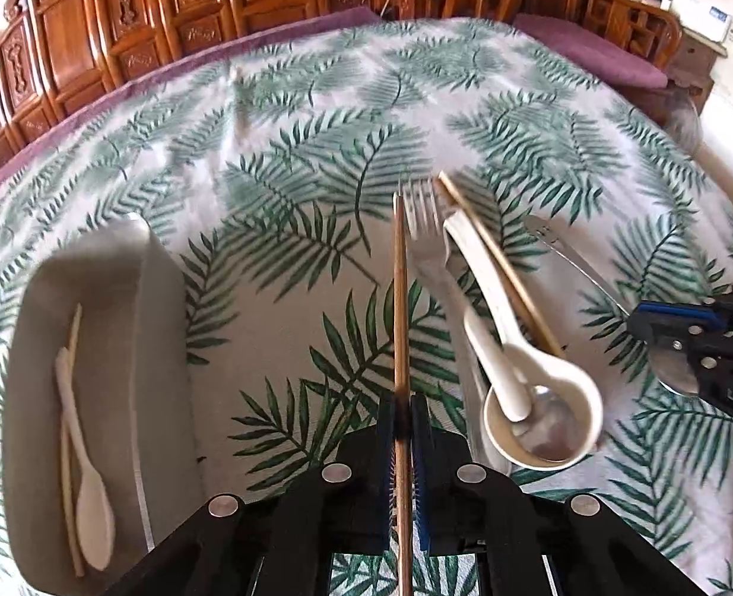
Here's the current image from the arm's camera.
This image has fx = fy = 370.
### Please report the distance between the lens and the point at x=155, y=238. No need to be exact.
18 cm

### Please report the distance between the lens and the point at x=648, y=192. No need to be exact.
25 cm

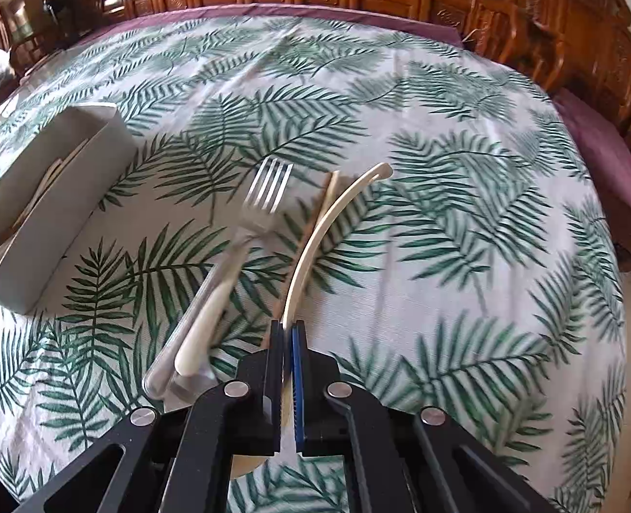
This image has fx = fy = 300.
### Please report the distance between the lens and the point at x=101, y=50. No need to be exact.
45 cm

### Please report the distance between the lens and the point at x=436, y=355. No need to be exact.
17 cm

